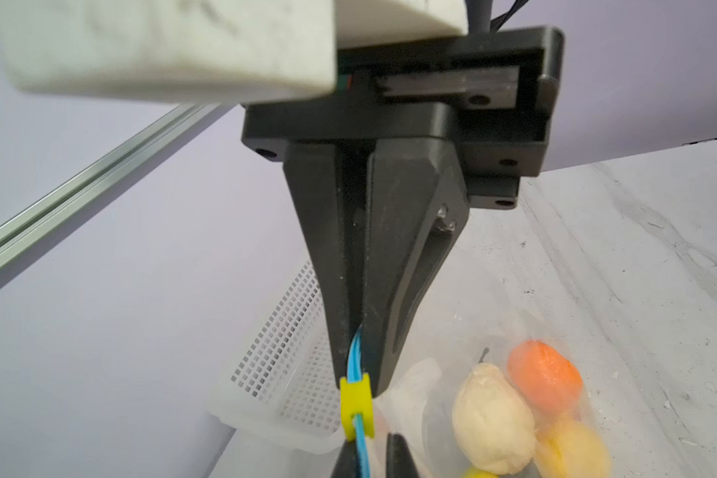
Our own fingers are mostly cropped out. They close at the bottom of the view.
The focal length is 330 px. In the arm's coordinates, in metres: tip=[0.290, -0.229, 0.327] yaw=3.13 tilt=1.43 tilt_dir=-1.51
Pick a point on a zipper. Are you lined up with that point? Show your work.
Zipper: pixel (362, 466)
Spot straight below the gripper: (373, 457)
Error right in the picture ≈ 0.002 m
Error up in the picture ≈ -0.007 m
Picture right, in the arm's axes = (cos(yaw), sin(yaw)) = (cos(3.13), sin(3.13)) = (-1.000, 0.012)
Picture up, in the arm's axes = (-sin(yaw), cos(yaw)) = (-0.012, -1.000)
Move = error right × picture right + error up × picture up = 0.002 × (-1.000, 0.012) + (-0.007) × (-0.012, -1.000) = (-0.002, 0.007) m
Target = tip + move = (0.290, -0.229) + (-0.002, 0.007) = (0.288, -0.222) m
Length of the move = √((-0.002)² + 0.007²) = 0.007 m
Lined up (within 0.02 m)? 0.007 < 0.02, so yes
